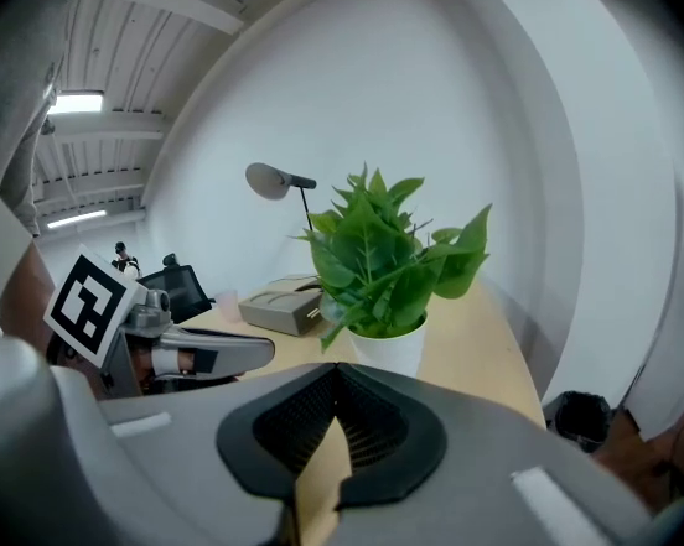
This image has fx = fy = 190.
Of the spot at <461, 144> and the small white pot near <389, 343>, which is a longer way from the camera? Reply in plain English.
Probably the spot at <461, 144>.
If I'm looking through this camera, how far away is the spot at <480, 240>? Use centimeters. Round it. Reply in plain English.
It's 15 cm away.
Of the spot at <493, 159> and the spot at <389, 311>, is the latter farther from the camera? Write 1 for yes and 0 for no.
0
